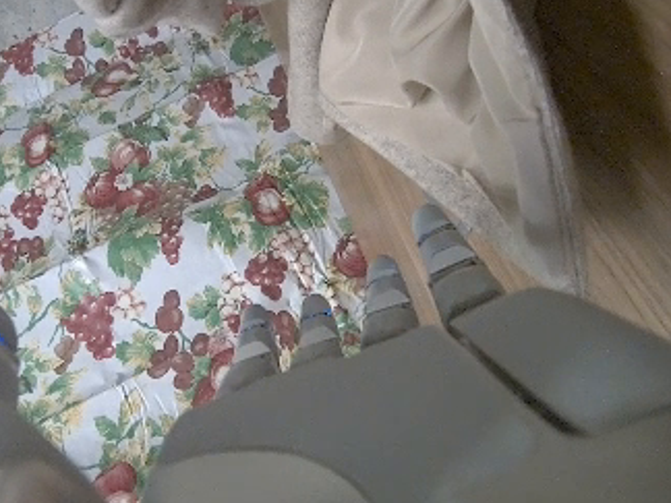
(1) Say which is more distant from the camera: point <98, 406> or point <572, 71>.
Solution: point <98, 406>
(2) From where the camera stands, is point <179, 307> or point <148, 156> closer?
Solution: point <179, 307>
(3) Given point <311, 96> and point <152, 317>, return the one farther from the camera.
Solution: point <152, 317>
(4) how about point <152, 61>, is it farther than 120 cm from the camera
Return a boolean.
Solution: false
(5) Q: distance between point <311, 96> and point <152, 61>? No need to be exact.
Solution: ~61 cm
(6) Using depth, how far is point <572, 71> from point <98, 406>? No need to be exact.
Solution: ~58 cm
